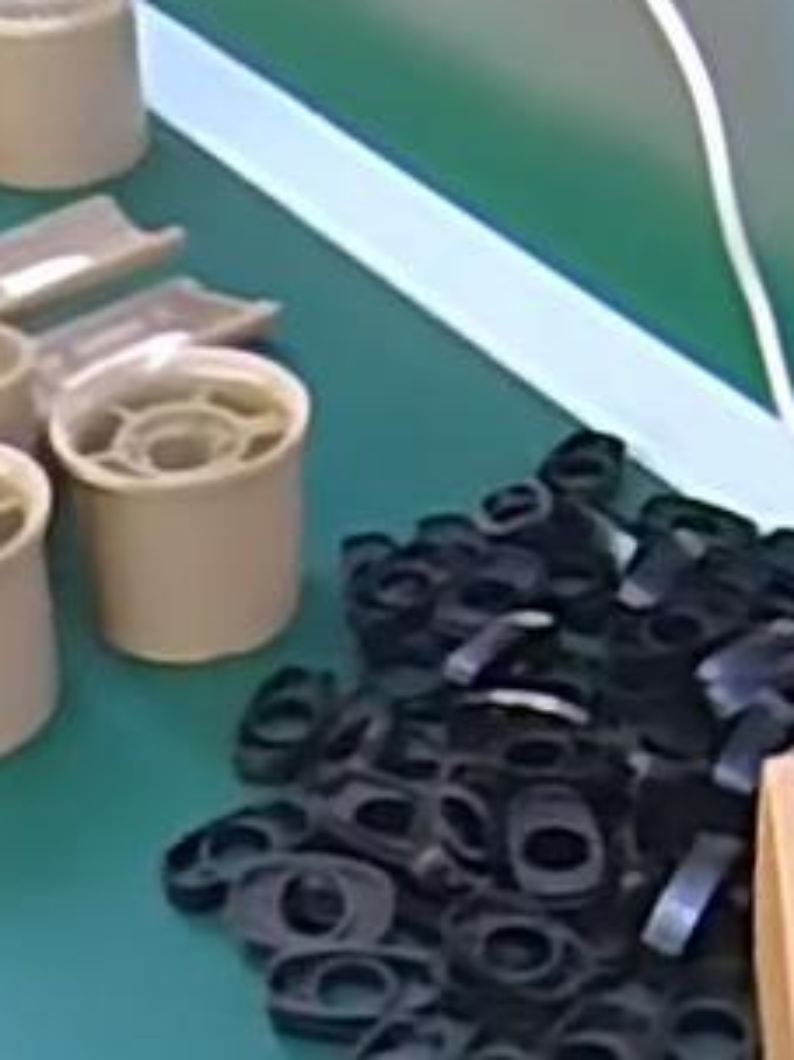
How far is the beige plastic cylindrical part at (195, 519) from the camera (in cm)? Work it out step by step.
Edges: (179, 340), (179, 664)
Physical size ≈ 7.6 cm
Apparent size = 664 - 340 = 324 px
Focal length ≈ 2320 px
Depth = focal length × physical size / apparent size = 2320 × 7.6 / 324 = 54.4 cm
